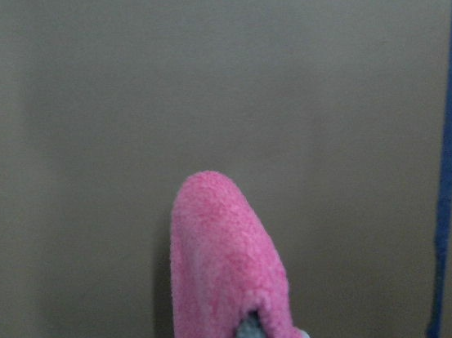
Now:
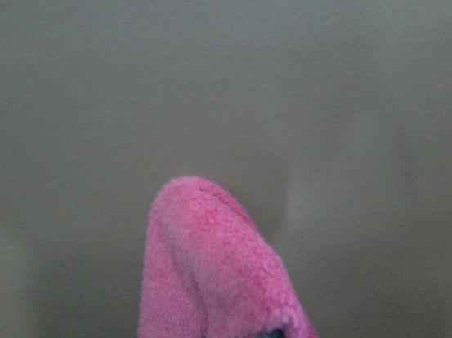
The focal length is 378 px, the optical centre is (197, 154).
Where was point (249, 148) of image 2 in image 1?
[161, 136]
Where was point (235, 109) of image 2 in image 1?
[154, 110]
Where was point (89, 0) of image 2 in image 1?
[65, 31]
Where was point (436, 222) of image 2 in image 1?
[286, 199]
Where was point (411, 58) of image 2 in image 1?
[270, 86]
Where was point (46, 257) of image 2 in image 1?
[20, 199]
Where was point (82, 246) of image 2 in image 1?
[45, 193]
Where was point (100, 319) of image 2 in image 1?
[51, 247]
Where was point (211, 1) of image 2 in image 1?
[142, 39]
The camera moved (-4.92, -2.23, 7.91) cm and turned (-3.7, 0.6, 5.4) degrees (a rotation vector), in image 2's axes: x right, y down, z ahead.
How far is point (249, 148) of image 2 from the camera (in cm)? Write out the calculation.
Same point in image 1: (161, 136)
Lens distortion: small
Without the rotation = (161, 136) rotated by (3.7, -0.6, -5.4) degrees = (154, 115)
Shift in x = 154 - 249 = -95 px
Pixels from centre = 154 - 197 = -43 px
Depth = (focal length · move right - pixels from centre · move ahead) / shift = (378 · (-4.92) - (-43) · 7.91) / (-95) = (-1859.76 - (-340.13)) / (-95) = -1519.63 / (-95) = 16.0 cm
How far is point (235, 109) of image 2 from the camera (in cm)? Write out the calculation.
Same point in image 1: (154, 110)
Lens distortion: small
Without the rotation = (154, 110) rotated by (3.7, -0.6, -5.4) degrees = (144, 89)
Shift in x = 144 - 235 = -91 px
Pixels from centre = 144 - 197 = -53 px
Depth = (focal length · move right - pixels from centre · move ahead) / shift = (378 · (-4.92) - (-53) · 7.91) / (-91) = (-1859.76 - (-419.23)) / (-91) = -1440.53 / (-91) = 15.8 cm
